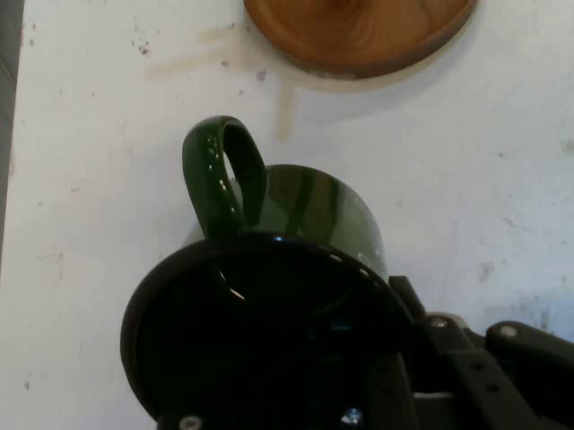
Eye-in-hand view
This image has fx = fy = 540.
Give an estimate of the distance between the point at 449,266 and the point at 471,305. (in mm) Use a full sentence. The 3D distance between the point at 449,266 and the point at 471,305 comes to 21 mm.
From this vantage point, how far off is the point at 449,266, in mm? Use a full sentence. The point at 449,266 sits 270 mm from the camera.
Looking at this photo, is the point at 421,46 farther from the camera than the point at 132,15? no
Find which of the point at 84,351 and the point at 471,305 lies farther from the camera. Use a full sentence. Of the point at 84,351 and the point at 471,305, the more remote from the camera is the point at 84,351.
